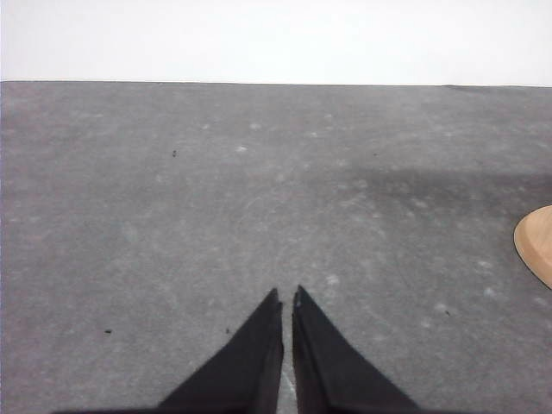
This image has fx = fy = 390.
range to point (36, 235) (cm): 32
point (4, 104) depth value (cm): 57
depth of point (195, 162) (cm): 44
